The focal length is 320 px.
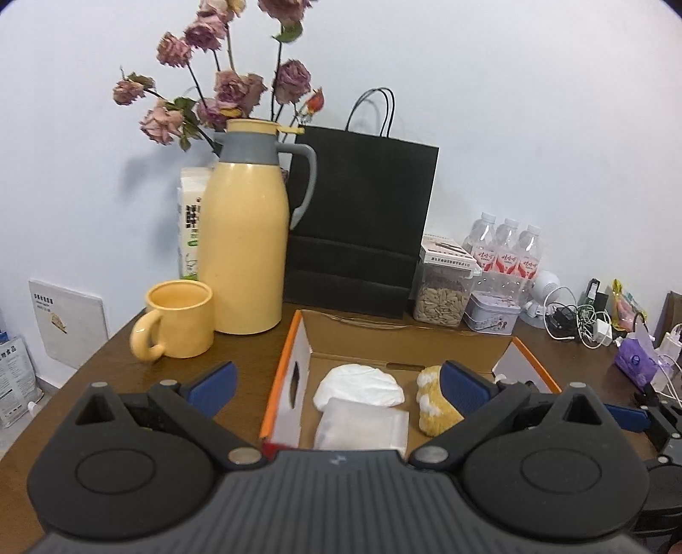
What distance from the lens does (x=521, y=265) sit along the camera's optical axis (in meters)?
0.64

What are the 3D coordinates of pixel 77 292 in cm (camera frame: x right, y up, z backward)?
(-81.8, -2.5, -74.8)

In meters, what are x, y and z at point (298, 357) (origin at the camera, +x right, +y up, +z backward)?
(-0.048, -0.085, -0.364)

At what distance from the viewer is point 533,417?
7.9cm

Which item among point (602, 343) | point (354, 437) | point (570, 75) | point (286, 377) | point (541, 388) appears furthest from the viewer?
point (602, 343)

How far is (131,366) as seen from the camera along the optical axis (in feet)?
1.13

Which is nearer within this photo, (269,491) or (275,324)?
(269,491)

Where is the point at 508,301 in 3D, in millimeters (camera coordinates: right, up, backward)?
(361, -36, -609)

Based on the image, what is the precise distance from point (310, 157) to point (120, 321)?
2.488 feet

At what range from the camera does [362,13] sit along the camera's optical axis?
49.3 cm

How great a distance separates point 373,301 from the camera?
59.8 centimetres

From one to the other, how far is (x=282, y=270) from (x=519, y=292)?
1.761ft

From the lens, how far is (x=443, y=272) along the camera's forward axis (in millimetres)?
552

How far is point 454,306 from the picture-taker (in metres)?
0.58

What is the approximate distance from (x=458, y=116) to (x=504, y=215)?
247mm

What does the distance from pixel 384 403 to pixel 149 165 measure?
0.71 metres

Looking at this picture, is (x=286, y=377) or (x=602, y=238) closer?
(x=286, y=377)

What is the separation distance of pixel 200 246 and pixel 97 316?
0.65 m

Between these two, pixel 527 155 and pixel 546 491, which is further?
pixel 527 155

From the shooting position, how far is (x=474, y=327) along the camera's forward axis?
59.7cm

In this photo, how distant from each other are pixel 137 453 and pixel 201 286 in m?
0.41

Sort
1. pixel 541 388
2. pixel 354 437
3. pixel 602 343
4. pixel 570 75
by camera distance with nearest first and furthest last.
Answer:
pixel 354 437 < pixel 541 388 < pixel 570 75 < pixel 602 343

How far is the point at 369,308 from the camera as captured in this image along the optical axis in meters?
0.60
